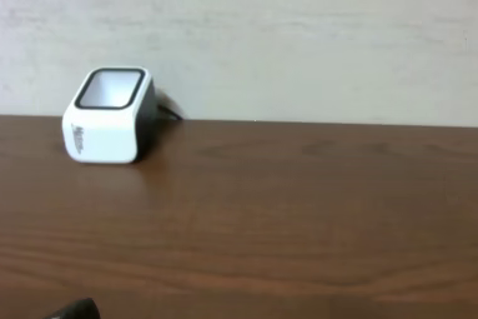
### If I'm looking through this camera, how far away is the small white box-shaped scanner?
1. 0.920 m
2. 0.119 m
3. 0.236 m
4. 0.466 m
4

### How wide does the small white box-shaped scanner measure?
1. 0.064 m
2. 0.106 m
2

